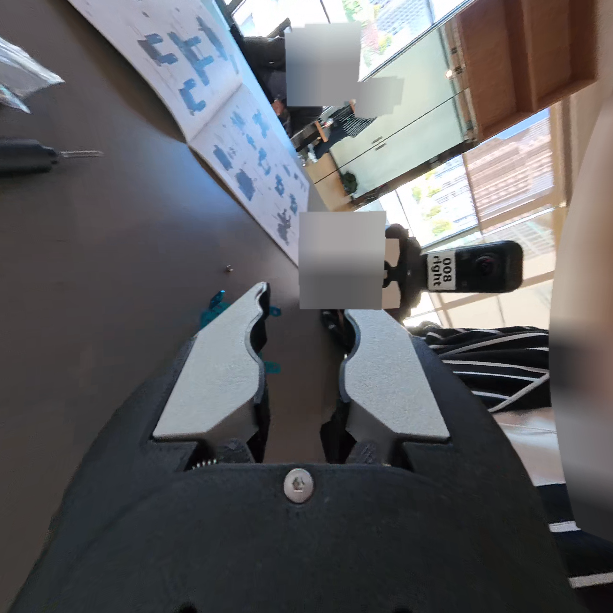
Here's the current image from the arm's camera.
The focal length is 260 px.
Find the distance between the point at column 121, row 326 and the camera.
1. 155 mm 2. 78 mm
1. 155 mm
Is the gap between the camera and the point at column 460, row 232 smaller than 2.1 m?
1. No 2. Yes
1. No
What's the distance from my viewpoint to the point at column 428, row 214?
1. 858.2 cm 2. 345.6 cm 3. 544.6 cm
2. 345.6 cm
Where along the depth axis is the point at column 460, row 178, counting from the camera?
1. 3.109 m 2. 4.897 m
1. 3.109 m
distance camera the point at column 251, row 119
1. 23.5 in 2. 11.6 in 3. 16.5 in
3. 16.5 in
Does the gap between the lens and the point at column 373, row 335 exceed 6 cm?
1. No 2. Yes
2. Yes
